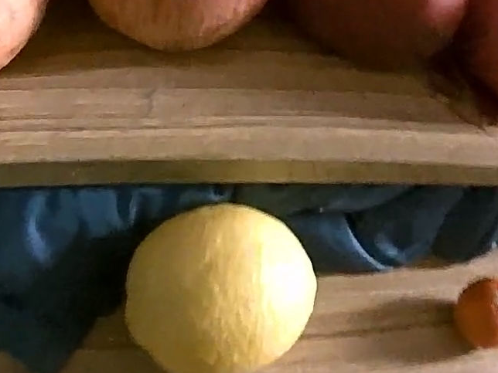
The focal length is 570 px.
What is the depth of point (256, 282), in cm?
16.7
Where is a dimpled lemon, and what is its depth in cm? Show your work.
Position in the image: (223, 283)
Edge pixels: (127, 322), (310, 261)
Size in the image = √((310 − 127)² + (322 − 261)²) = 193 px
Physical size ≈ 6.0 cm
Depth = focal length × physical size ÷ size in the image = 570 × 6.0 ÷ 193 = 17.7 cm
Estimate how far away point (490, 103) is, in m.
0.20
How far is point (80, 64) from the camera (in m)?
0.18
